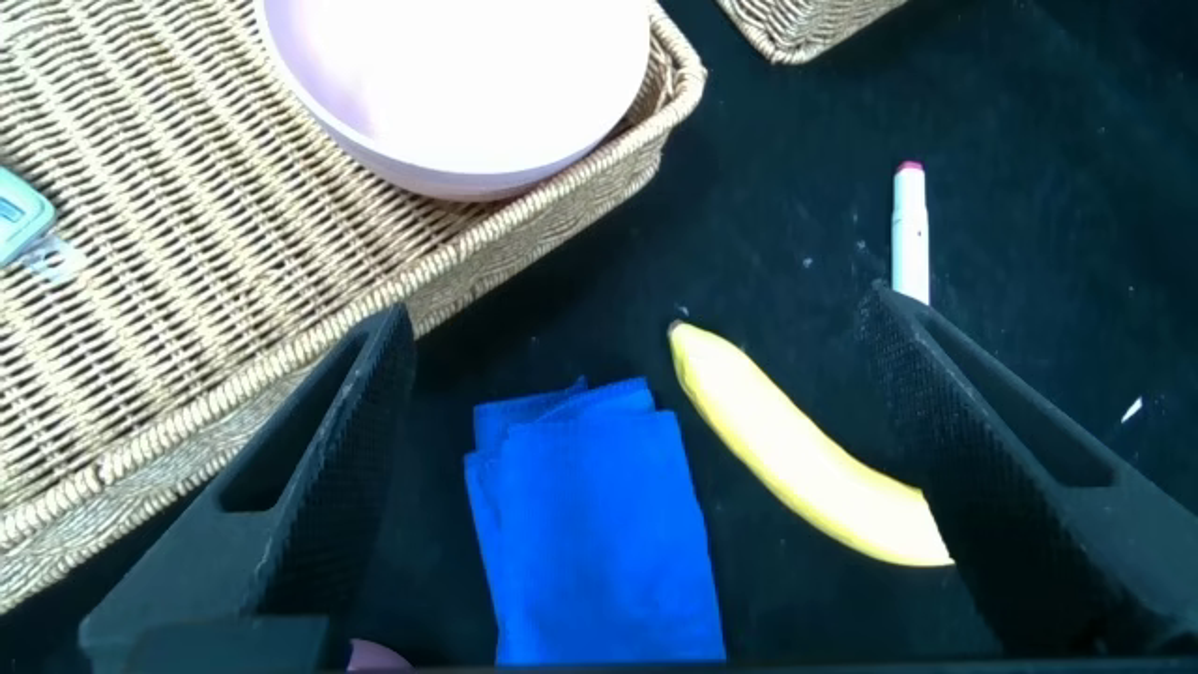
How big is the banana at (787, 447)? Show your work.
Real span ≈ 15.0 cm
Opposite edges: (673, 357), (938, 565)
Span in the image = √((938 − 673)² + (565 − 357)²) = 337 px
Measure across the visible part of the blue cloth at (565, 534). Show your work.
Real span ≈ 9.1 cm
Opposite edges: (481, 549), (699, 512)
Span in the image = √((699 − 481)² + (549 − 512)²) = 221 px
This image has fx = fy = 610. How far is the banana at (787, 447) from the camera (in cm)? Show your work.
Depth = focal length × real span ÷ span in the image = 610 × 15.0 ÷ 337 = 27.2 cm
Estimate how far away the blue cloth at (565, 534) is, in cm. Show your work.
Depth = focal length × real span ÷ span in the image = 610 × 9.1 ÷ 221 = 25.1 cm
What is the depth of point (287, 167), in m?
0.28
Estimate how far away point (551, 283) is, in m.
0.29
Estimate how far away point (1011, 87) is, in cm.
38.3
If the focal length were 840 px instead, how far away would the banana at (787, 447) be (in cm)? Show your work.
Depth = focal length × real span ÷ span in the image = 840 × 15.0 ÷ 337 = 37.4 cm
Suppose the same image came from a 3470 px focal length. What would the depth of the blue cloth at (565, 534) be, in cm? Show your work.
Depth = focal length × real span ÷ span in the image = 3470 × 9.1 ÷ 221 = 142.9 cm
